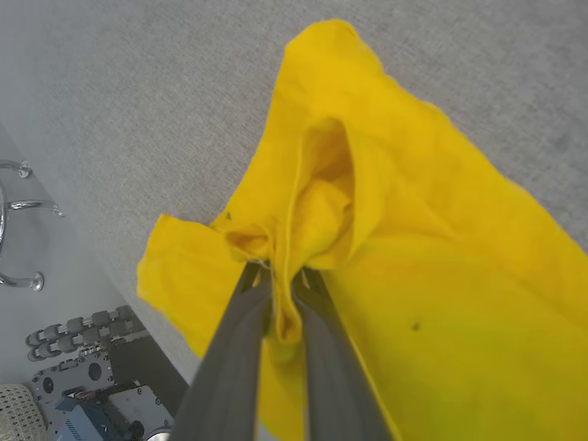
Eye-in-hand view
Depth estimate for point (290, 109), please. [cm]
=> About 12.1cm from the camera.
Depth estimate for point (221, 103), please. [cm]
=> About 15.4cm from the camera.
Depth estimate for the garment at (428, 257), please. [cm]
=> About 11.6cm from the camera.
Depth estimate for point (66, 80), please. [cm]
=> About 19.5cm from the camera.
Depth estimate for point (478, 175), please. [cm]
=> About 11.7cm from the camera.
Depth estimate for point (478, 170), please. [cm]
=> About 11.7cm from the camera.
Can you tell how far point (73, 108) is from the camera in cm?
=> That's 19.4cm.
